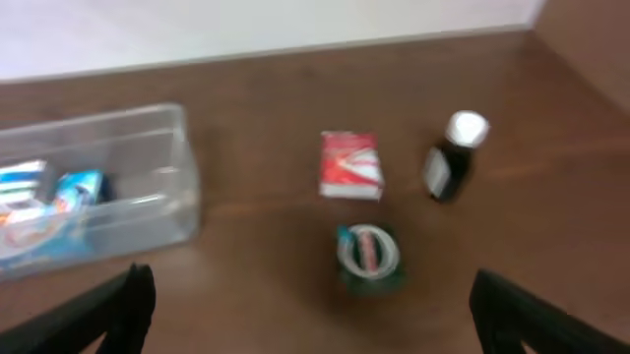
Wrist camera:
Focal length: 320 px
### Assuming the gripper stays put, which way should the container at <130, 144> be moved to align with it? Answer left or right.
right

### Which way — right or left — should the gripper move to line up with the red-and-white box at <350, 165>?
right

